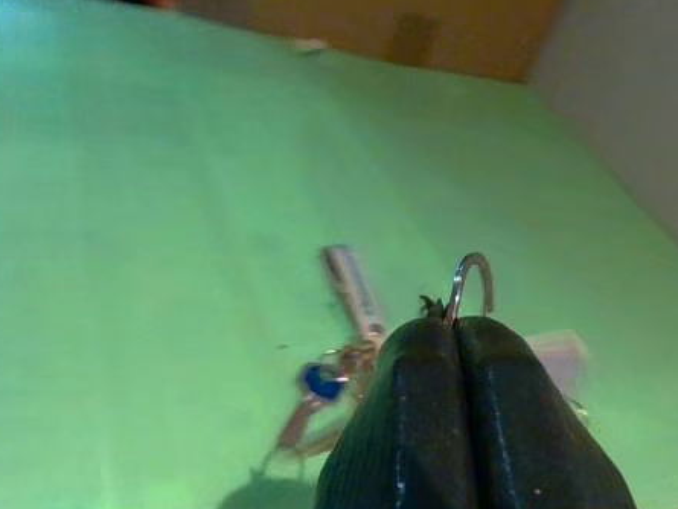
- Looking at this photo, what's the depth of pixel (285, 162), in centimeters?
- Around 44.2 centimeters.
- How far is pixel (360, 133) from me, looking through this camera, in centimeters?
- It's 51.4 centimeters away.
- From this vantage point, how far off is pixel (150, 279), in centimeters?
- It's about 31.4 centimeters away.
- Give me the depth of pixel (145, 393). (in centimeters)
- Pixel (145, 393) sits about 26.2 centimeters away.
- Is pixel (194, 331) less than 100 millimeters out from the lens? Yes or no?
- no
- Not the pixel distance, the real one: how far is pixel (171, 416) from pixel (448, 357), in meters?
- Roughly 0.205 meters.
